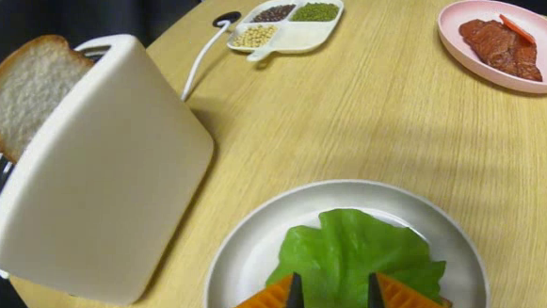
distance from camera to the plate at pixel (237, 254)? Looks like 0.219 m.
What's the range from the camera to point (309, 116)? Approximately 0.318 m.
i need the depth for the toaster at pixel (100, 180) 0.182 m from the camera.
